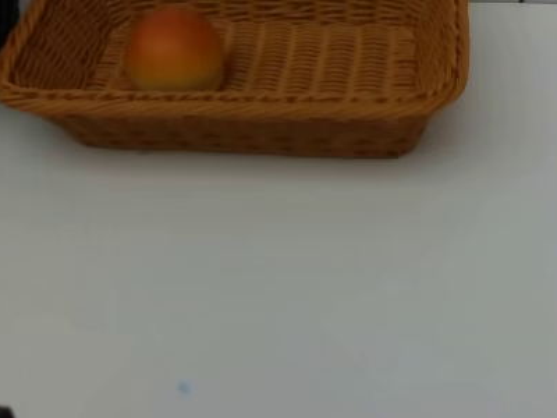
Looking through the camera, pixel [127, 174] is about 569 mm away.
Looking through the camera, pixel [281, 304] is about 483 mm away.
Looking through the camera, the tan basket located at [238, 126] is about 538 mm away.
